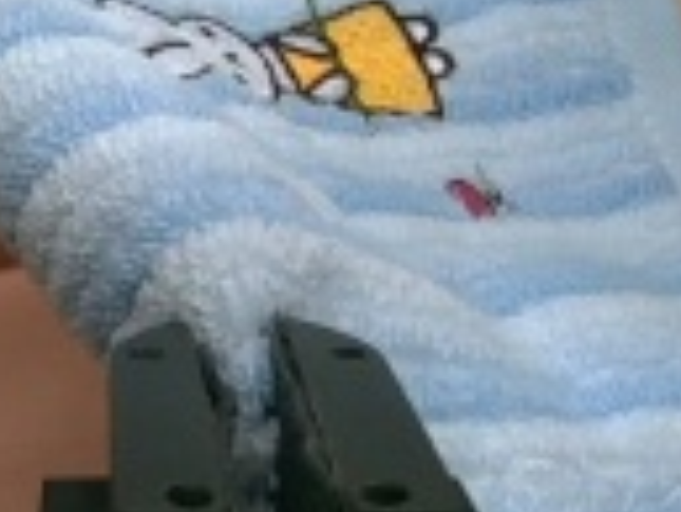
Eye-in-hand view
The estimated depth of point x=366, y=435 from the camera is 8.9 cm.
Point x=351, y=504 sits 7.9 cm from the camera.
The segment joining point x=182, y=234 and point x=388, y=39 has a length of 7.6 cm.
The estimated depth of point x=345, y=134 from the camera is 17.8 cm.
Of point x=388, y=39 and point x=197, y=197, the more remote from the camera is point x=388, y=39.
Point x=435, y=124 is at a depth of 18.5 cm.
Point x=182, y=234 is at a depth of 12.4 cm.
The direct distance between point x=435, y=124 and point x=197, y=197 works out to 6.5 cm.
